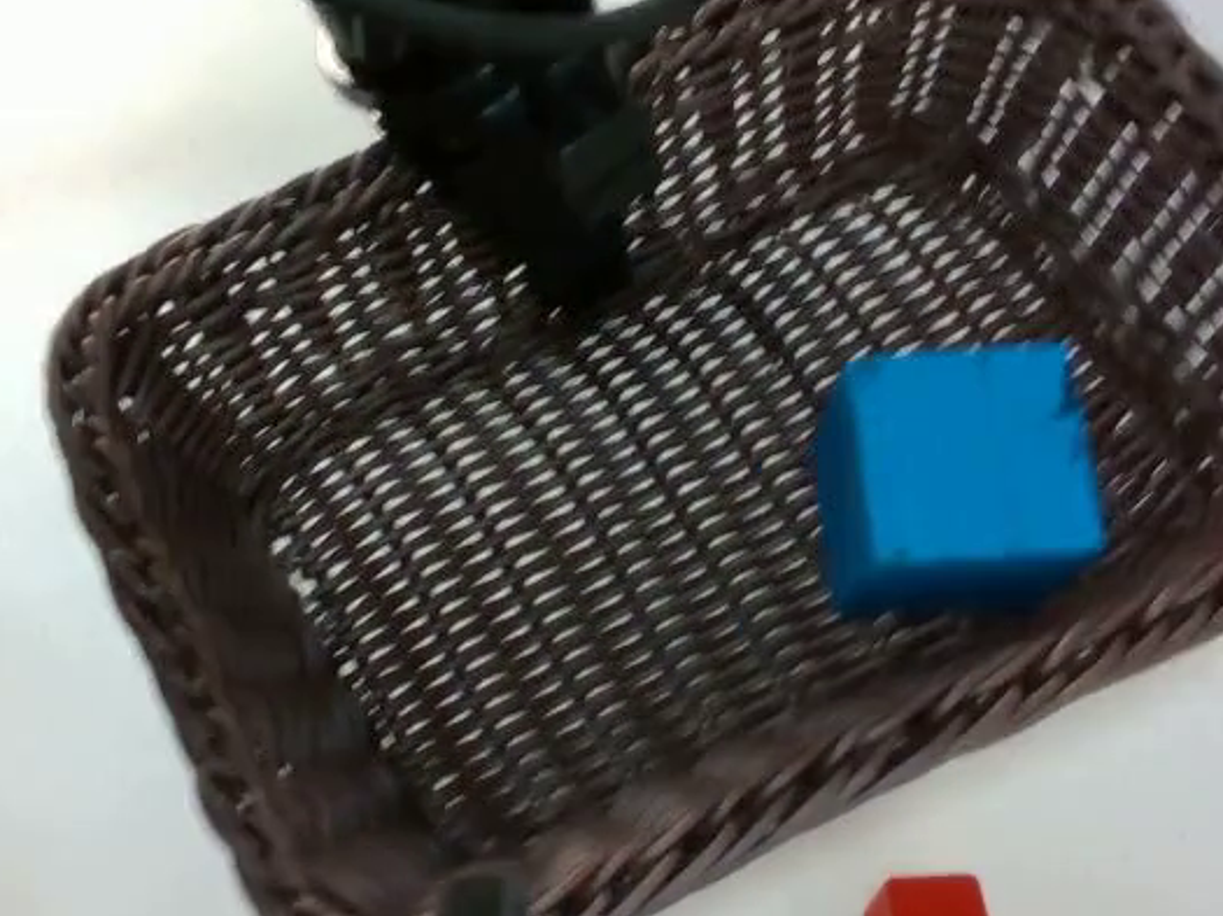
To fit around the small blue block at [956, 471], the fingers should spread 8.8 centimeters.
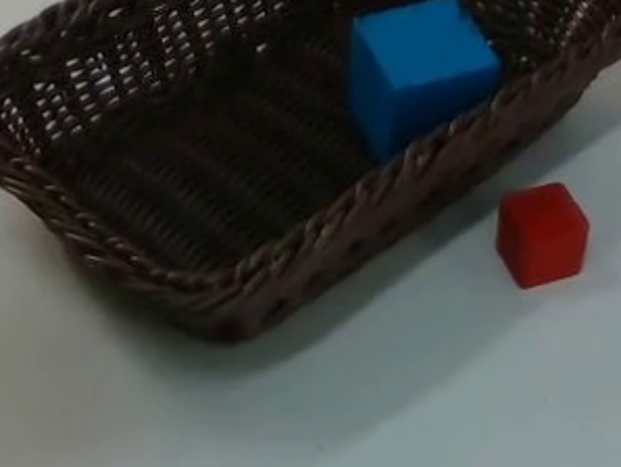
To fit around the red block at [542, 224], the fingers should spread 4.0 centimeters.
